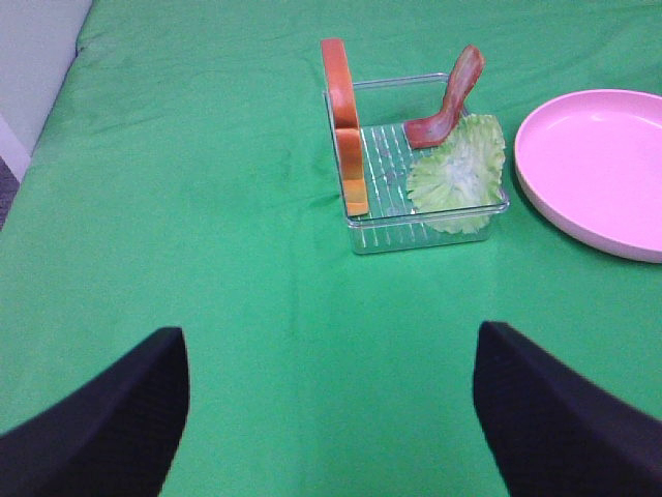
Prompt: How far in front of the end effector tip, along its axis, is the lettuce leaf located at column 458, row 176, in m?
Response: 0.356 m

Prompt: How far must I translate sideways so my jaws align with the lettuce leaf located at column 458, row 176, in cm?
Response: 12.5 cm to the right

